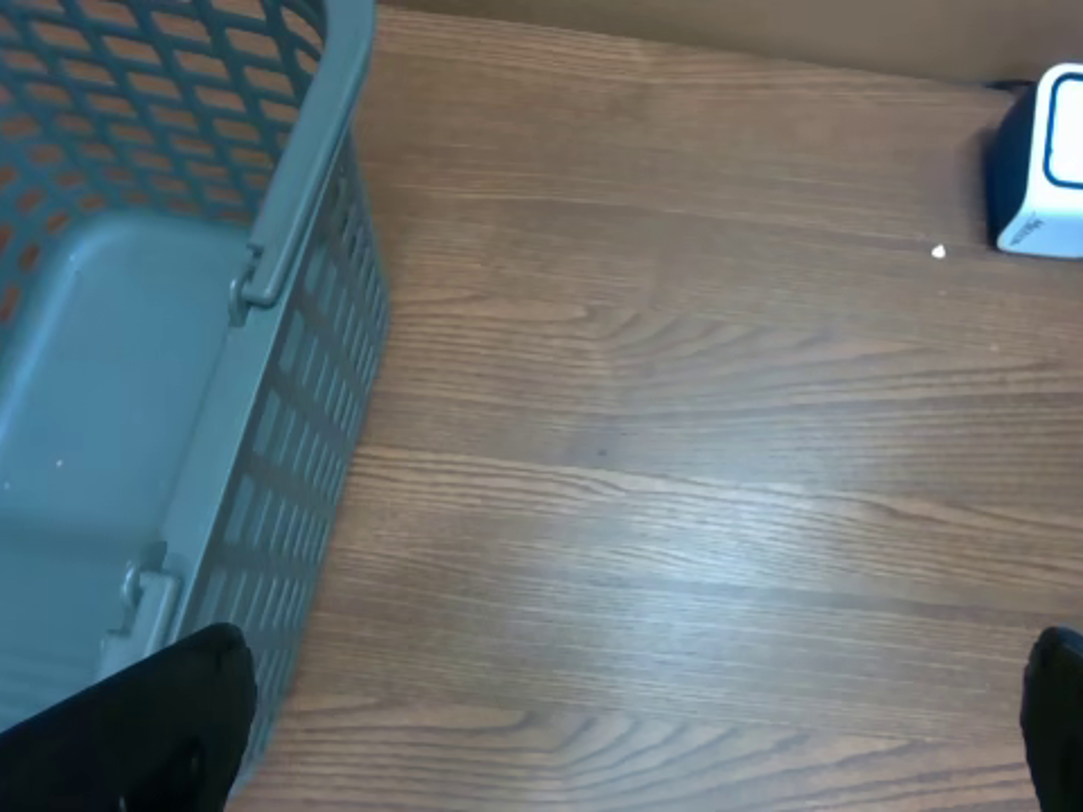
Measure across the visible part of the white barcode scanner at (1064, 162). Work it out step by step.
Real size ≈ 14.1 cm
Edge pixels: (1055, 254), (1075, 64)
Size in the image = sqrt((1075 - 1055)^2 + (254 - 64)^2) = 191 px
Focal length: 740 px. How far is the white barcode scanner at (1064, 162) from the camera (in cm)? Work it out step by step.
Depth = focal length * real size / size in the image = 740 * 14.1 / 191 = 54.6 cm
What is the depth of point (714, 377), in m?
0.547
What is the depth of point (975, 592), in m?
0.518
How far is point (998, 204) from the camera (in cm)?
59.1
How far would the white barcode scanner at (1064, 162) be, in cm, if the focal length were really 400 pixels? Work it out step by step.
Depth = focal length * real size / size in the image = 400 * 14.1 / 191 = 29.5 cm
